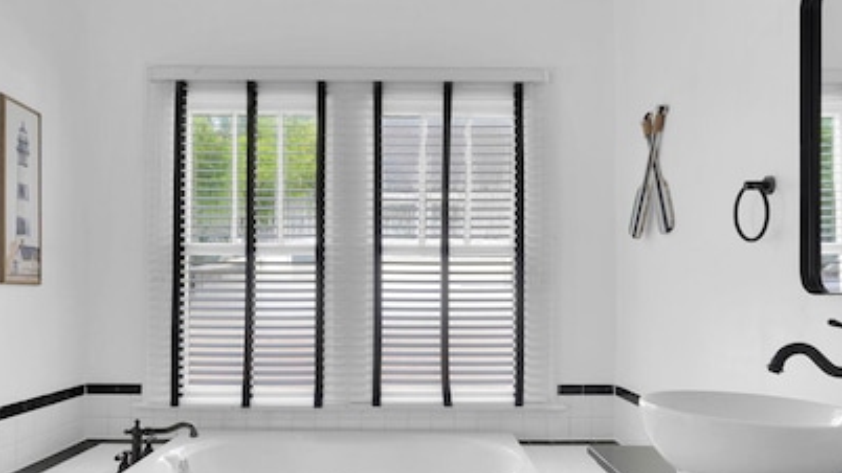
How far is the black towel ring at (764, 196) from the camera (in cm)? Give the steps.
Edge pixels: (765, 176), (753, 243)
Real span ≈ 18.6 cm
Span in pixels = √((765 - 753)² + (243 - 176)²) = 68 px
Focal length ≈ 700 px
Distance from the camera = focal length × real span / span in pixels = 700 × 18.6 / 68 = 191.5 cm
